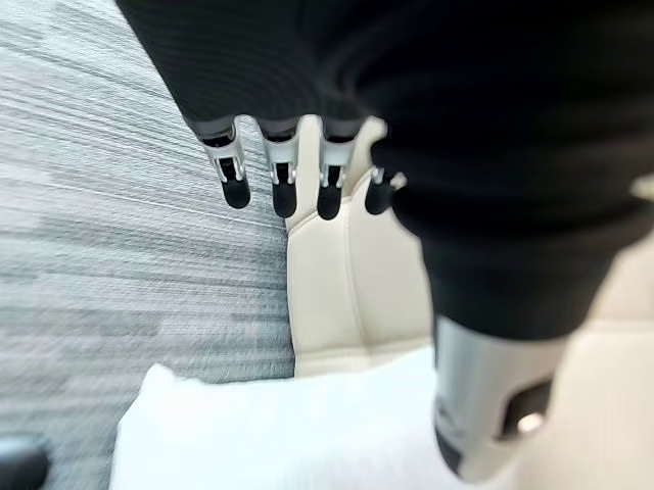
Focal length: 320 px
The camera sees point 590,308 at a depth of 6.3 cm.
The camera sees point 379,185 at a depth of 15.1 cm.
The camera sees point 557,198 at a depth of 4.9 cm.
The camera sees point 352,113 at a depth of 8.6 cm.
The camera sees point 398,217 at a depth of 6.8 cm.
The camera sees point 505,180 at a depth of 4.9 cm.
